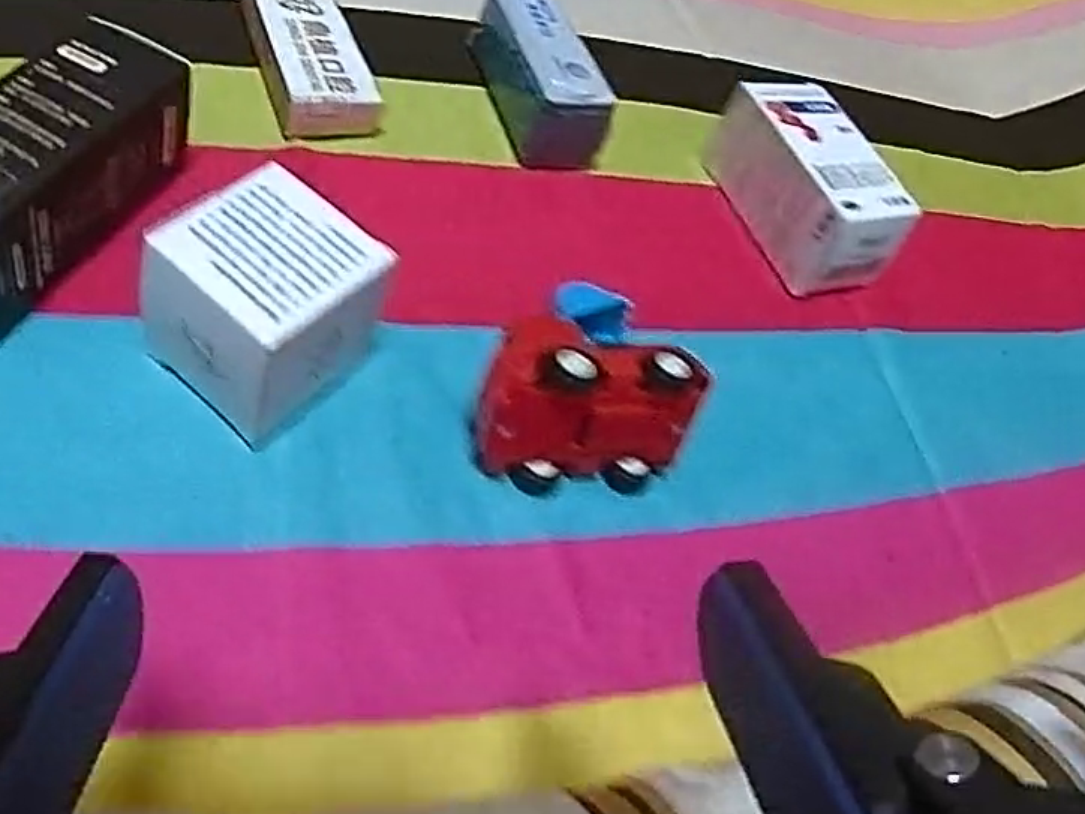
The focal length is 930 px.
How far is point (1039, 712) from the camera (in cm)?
16.5
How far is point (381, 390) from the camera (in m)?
0.232
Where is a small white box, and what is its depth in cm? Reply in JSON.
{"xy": [310, 50], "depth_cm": 28.7}
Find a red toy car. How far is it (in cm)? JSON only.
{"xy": [589, 408], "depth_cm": 21.1}
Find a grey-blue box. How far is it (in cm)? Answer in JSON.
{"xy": [541, 90], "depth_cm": 28.2}
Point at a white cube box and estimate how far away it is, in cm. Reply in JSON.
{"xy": [266, 294], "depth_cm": 19.1}
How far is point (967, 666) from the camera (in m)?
0.218
